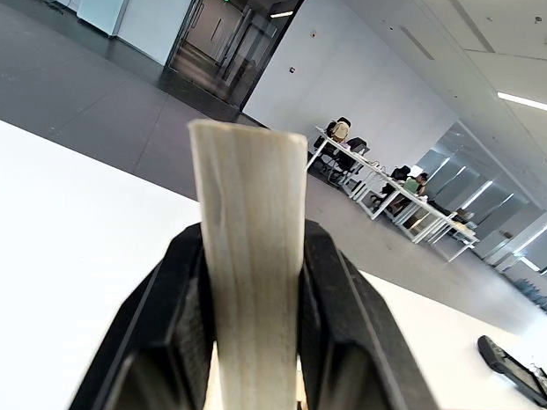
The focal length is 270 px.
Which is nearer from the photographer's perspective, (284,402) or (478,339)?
(284,402)

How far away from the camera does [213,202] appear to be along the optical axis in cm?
6.2

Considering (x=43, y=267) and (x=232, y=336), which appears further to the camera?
(x=43, y=267)

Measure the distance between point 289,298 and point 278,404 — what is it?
40mm

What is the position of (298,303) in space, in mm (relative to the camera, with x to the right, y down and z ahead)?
(6, 26, 68)

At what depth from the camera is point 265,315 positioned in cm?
6.9

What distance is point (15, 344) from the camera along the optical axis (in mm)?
182

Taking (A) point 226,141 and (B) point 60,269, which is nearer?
(A) point 226,141

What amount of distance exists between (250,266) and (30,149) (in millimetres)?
433

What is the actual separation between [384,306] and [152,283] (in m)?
0.052

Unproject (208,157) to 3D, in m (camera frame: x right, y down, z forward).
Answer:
(-0.015, -0.010, 0.060)

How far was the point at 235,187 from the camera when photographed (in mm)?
61

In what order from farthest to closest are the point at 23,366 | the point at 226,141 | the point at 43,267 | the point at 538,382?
the point at 538,382
the point at 43,267
the point at 23,366
the point at 226,141

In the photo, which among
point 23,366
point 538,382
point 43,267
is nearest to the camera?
point 23,366

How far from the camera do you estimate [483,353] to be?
2.182ft

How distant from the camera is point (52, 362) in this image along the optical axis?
187 mm

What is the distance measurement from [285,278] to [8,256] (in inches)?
11.32

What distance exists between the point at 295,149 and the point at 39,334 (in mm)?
254

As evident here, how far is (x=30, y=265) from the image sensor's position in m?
0.234

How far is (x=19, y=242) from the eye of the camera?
245mm

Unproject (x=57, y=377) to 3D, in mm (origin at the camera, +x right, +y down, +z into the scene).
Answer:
(-154, 124, 181)

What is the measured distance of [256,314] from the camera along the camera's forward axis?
0.228 feet
